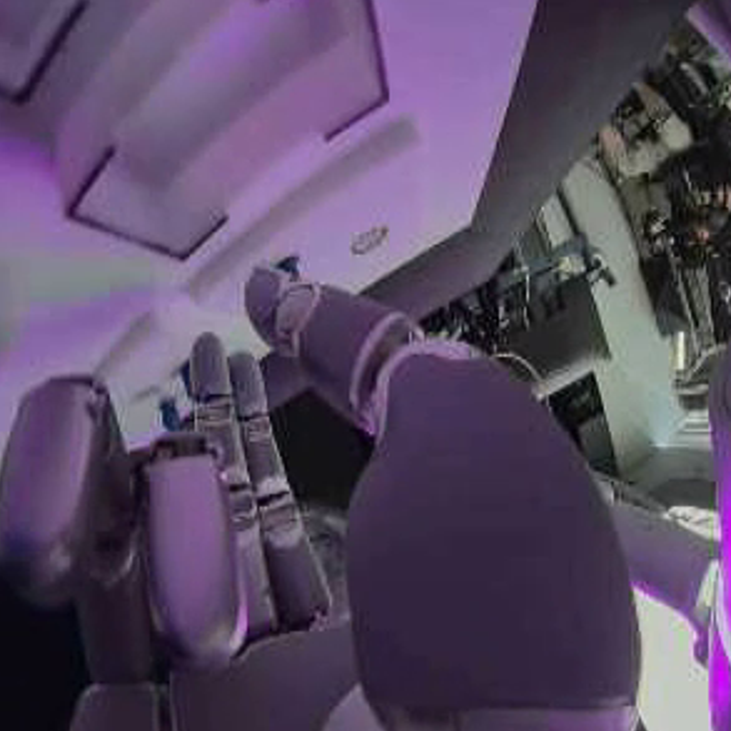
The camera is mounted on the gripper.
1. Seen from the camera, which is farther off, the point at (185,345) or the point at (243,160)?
The point at (185,345) is further away.
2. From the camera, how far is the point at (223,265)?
Estimated at 133 mm.
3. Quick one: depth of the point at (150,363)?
Roughly 167 mm from the viewpoint.
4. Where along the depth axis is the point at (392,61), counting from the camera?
It's roughly 88 mm from the lens.
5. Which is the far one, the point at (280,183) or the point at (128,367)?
The point at (128,367) is farther.
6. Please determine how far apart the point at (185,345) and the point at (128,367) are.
My estimate is 34 mm.
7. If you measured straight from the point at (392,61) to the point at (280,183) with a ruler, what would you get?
It's about 51 mm.
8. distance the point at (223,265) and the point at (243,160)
The distance is about 66 mm.
